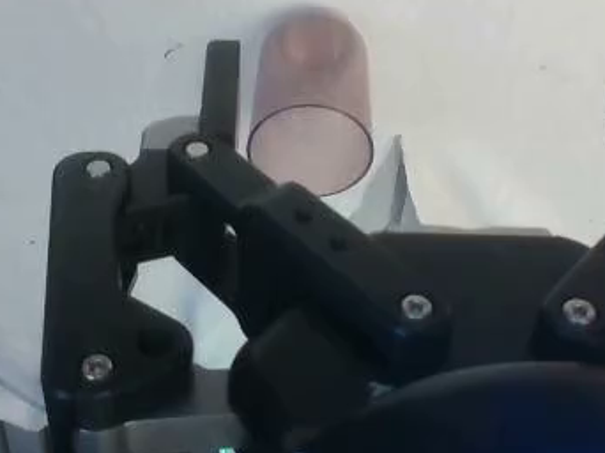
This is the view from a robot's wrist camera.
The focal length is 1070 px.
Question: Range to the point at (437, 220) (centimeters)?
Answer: 75.2

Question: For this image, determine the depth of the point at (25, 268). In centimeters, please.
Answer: 80.9

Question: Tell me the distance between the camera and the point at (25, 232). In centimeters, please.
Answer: 78.0

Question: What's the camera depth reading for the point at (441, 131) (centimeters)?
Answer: 69.3

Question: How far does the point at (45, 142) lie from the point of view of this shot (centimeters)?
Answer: 71.3

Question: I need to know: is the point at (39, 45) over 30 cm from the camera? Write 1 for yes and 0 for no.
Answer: 1

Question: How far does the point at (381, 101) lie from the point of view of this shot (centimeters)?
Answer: 67.7

